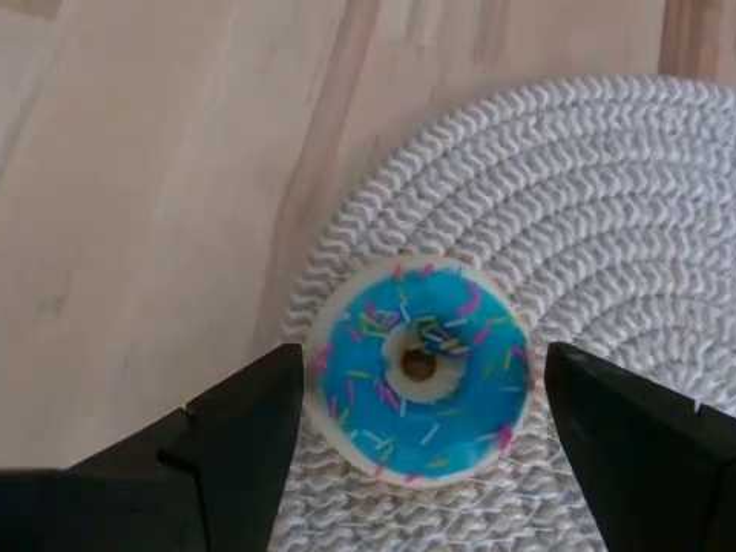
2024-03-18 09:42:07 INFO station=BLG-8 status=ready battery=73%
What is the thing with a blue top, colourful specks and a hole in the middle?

A donut, maybe a toy one

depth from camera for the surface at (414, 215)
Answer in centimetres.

12.6 cm

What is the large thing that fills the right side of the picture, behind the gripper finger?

A round woven placemat

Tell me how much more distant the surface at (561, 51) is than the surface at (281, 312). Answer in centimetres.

2.5 cm

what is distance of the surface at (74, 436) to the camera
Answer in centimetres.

11.7 cm

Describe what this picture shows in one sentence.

A donut with blue icing and sprinkles, possibly a toy, sits on a pale woven mat on a wooden surface, between two black gripper fingers.

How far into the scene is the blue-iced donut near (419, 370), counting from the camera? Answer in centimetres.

10.0 cm

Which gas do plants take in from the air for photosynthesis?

Plants take in carbon dioxide for photosynthesis.

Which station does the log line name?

The log line names station BLG-8.

